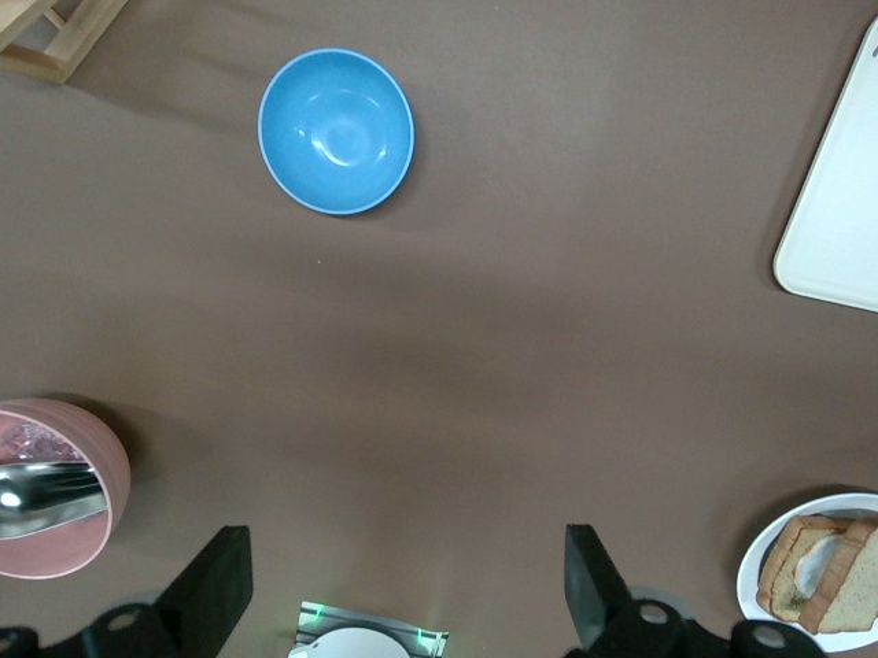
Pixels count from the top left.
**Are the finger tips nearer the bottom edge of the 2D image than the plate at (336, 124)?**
yes

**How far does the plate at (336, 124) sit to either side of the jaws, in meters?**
left 0.09 meters

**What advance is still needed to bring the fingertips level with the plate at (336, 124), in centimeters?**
around 34 centimeters

